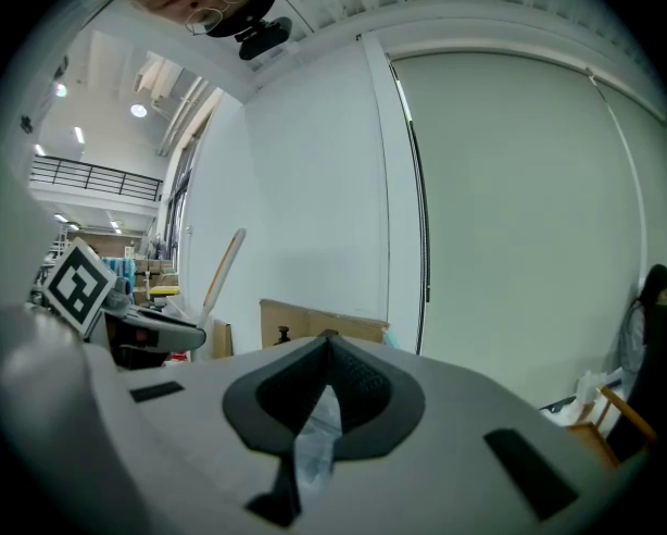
Estimate how far from the lens the squeegee seen at 224,269 is. Use cm.
Roughly 20.9 cm

Distance of the squeegee seen at 224,269 relative to the spot at pixel 469,269? Use cm.
Roughly 71.4 cm

quick check: the spot at pixel 242,285 or the spot at pixel 337,229 closer to cam?
The spot at pixel 337,229

Quick one: depth of the spot at pixel 288,209? Use cm.
Roughly 70.2 cm

Estimate the camera's range to the spot at pixel 256,286. Use cm.
Roughly 79.9 cm

